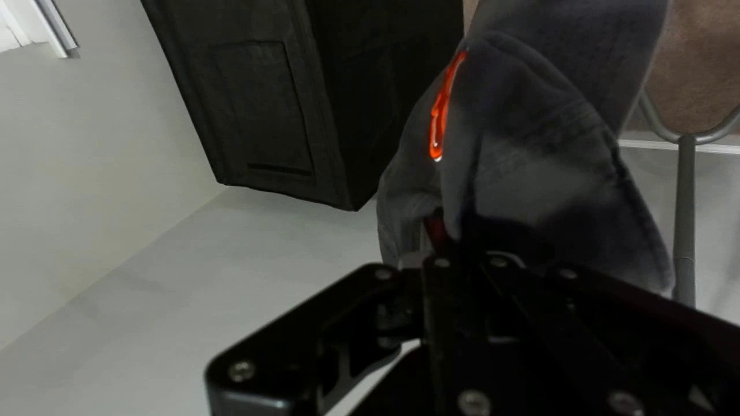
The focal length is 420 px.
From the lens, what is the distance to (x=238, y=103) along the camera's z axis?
1046mm

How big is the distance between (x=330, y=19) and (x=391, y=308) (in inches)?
31.97

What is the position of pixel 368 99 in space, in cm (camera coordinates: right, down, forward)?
(-1.0, -24.9, 96.3)

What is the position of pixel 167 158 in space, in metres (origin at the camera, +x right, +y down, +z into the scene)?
(-0.623, -0.154, 1.286)

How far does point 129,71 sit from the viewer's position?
115.3 centimetres

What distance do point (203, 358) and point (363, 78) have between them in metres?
0.679

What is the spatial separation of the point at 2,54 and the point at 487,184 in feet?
3.971

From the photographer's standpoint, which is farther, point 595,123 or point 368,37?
point 368,37

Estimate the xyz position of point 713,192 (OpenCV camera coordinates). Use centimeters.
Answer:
(79.5, -3.9, 98.9)

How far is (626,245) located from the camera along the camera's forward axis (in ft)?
0.463

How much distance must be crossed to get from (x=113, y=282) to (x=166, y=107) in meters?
0.519

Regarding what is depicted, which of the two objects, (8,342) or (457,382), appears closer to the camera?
(457,382)

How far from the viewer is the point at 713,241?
2.840ft

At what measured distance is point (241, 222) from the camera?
1273mm

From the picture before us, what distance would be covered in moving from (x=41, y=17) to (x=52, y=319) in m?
0.726

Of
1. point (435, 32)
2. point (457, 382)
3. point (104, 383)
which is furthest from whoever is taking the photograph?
point (435, 32)

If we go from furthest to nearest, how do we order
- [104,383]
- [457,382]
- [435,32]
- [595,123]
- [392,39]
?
[435,32]
[392,39]
[104,383]
[595,123]
[457,382]

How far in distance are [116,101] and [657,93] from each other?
148.4 centimetres

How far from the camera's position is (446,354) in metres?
0.082

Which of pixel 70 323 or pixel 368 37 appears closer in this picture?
pixel 368 37

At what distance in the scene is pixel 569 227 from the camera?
0.147 m

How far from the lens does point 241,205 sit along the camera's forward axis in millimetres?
1365

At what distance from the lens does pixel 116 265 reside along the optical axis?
121.3 cm
